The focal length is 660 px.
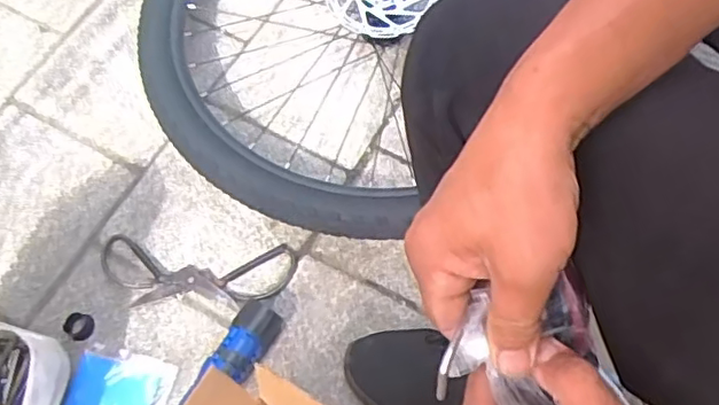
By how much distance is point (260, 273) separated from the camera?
82.8 cm

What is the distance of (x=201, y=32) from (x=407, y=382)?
0.56 meters

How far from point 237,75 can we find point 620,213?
66.0cm

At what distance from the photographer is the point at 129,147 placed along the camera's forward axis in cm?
90.4

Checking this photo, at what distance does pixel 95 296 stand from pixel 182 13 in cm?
40.2

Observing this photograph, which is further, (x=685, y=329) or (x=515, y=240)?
(x=685, y=329)

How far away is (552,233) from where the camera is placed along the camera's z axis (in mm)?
312

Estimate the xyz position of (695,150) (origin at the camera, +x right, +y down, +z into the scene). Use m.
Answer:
(0.181, -0.028, 0.358)

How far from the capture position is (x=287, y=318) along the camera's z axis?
80.6cm

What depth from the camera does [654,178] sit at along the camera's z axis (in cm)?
36.1

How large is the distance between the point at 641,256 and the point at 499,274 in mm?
101

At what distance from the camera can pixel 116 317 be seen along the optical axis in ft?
2.66

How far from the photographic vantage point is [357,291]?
81.9 centimetres

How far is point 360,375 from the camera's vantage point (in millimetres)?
735

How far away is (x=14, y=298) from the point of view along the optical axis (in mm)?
822

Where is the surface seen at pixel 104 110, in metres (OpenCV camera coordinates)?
(-0.357, -0.129, 0.925)

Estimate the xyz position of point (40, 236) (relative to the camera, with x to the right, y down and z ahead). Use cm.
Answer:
(-41.1, 4.4, 85.0)

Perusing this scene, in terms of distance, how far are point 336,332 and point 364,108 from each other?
307 mm

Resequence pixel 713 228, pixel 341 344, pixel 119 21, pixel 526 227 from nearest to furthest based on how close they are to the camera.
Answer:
pixel 526 227, pixel 713 228, pixel 341 344, pixel 119 21

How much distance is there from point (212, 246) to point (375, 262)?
209 millimetres

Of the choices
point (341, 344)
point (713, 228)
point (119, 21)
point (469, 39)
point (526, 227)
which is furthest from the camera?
point (119, 21)

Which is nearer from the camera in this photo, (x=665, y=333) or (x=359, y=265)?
(x=665, y=333)

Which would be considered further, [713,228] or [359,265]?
[359,265]
